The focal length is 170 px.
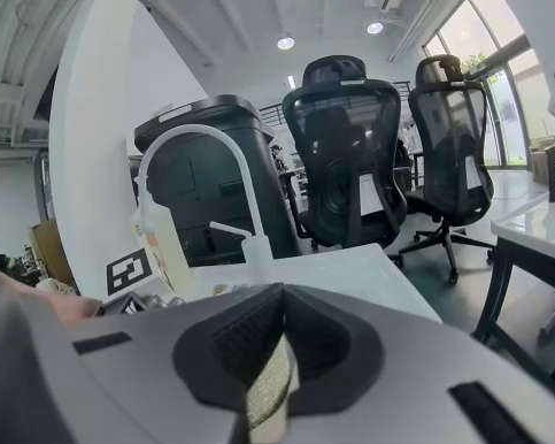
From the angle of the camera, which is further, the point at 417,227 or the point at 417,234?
the point at 417,227

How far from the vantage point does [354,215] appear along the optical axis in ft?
2.092

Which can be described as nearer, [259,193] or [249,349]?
[249,349]

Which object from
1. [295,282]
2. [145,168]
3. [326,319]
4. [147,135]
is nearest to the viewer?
[326,319]

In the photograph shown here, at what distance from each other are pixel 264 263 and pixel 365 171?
0.534 metres

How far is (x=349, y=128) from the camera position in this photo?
0.586 m

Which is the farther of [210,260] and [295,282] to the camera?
[210,260]

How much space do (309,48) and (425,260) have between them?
20.032 ft

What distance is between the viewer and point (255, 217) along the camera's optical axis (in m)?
0.335

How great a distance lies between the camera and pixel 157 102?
1.506 m

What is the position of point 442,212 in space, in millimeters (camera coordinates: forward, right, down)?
(652, 817, -26)

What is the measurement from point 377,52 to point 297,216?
672.5 cm

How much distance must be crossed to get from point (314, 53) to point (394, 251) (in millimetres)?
5929

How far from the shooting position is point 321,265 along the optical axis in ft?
1.248

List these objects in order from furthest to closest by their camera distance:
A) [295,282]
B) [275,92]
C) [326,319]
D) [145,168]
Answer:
[275,92] → [295,282] → [145,168] → [326,319]

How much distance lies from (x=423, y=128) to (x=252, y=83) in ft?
18.309

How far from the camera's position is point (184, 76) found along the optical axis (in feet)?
6.305

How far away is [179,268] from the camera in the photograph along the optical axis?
422mm

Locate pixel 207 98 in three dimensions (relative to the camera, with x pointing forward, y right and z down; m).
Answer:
(0.469, -0.238, -0.397)

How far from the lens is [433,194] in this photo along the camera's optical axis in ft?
2.216

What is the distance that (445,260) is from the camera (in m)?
0.848

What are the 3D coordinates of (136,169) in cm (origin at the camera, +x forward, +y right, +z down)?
(66.2, -65.5, -22.1)

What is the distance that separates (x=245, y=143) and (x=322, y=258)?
458 mm
